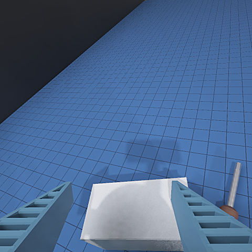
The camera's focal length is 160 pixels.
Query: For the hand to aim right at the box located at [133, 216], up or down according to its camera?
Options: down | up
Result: down
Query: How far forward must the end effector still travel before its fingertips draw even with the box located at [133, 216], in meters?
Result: 0.007 m
